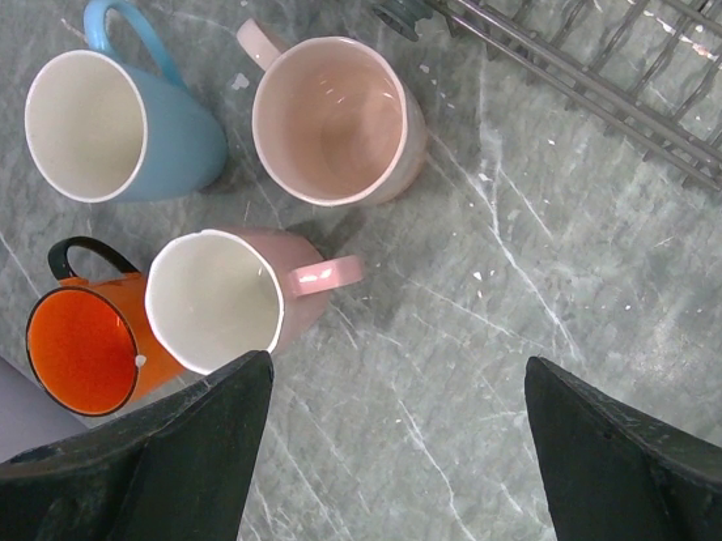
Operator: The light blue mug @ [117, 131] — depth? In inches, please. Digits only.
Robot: 13.2
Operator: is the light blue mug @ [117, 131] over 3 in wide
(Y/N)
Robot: Y
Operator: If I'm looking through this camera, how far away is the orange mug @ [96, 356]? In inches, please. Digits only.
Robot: 15.1
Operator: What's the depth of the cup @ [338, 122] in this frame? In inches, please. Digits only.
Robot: 13.9
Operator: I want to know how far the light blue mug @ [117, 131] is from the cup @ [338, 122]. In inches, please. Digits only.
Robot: 5.7
